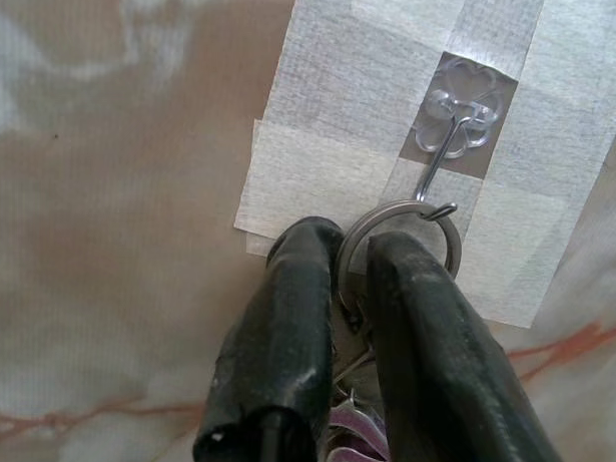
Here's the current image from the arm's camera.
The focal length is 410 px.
### Estimate the real-world distance between pixel 517,138 and pixel 440,290. [centimetres] No need to be exact.
6 centimetres

### I'm trying to figure out how much farther back pixel 485,117 is than pixel 440,290. Any idea (centimetres)? No need to be exact.
4 centimetres

### Could you check if pixel 287,171 is closer to the camera than 20 centimetres?
Yep

### What's the camera's distance to pixel 93,107 (centimetres)? No need to be exact.
9 centimetres

### Give the depth of pixel 507,11 relative to the camera. [centimetres] No need to be exact.
10 centimetres

### what depth is pixel 517,138 at
[centimetres] No need to be exact.
11 centimetres

### How far from the camera would you say pixel 375,56 is (centimetres)? No need to be exact.
10 centimetres

